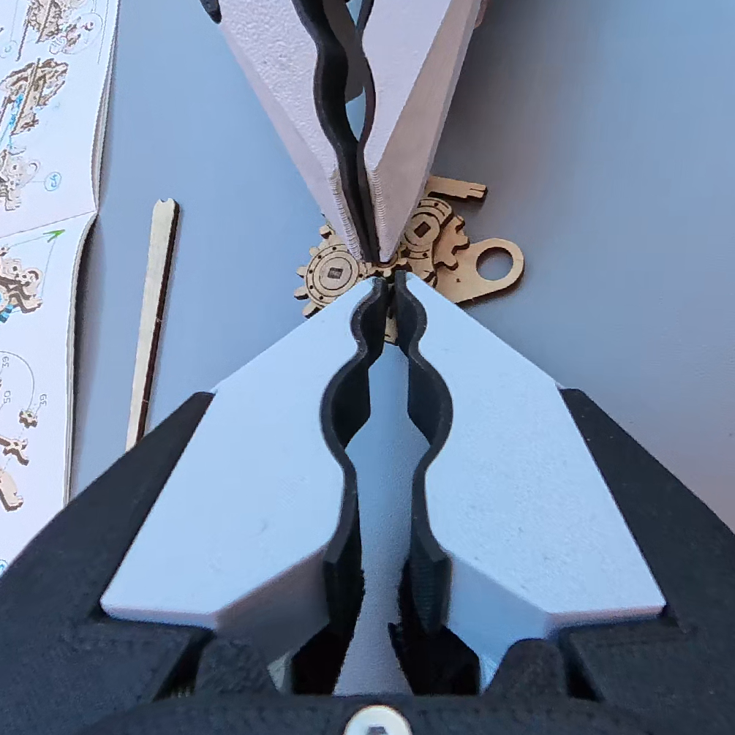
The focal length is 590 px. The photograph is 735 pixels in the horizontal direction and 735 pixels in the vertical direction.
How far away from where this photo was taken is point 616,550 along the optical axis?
0.070m

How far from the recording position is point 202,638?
66 mm

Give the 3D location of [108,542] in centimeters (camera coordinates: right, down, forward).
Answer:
(-3.1, 2.1, 7.5)

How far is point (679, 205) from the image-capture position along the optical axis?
14.9cm

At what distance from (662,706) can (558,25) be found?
188 mm

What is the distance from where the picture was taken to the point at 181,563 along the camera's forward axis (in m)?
0.072

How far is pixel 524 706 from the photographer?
5.4 centimetres

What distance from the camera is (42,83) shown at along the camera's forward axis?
0.836ft

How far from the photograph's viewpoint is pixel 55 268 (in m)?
0.212

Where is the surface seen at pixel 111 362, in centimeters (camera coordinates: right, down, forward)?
(-8.4, -0.3, 20.0)

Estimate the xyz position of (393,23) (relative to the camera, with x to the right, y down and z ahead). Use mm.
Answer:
(6, -74, 122)

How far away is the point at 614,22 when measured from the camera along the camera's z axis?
0.559 ft

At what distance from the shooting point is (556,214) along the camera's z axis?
16.0 cm

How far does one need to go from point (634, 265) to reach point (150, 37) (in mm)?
215
